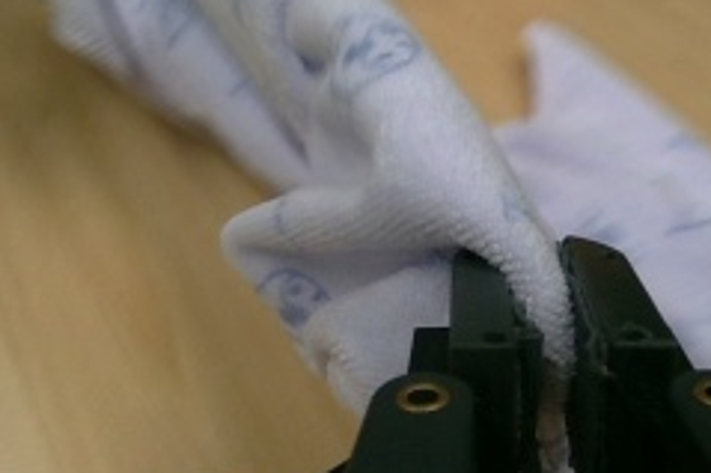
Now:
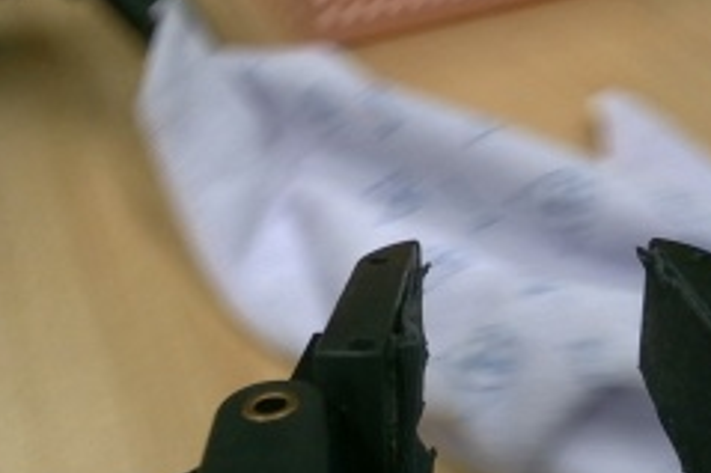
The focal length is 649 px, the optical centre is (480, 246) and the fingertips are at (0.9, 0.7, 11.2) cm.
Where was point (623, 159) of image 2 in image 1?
[551, 93]
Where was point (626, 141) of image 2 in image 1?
[556, 74]
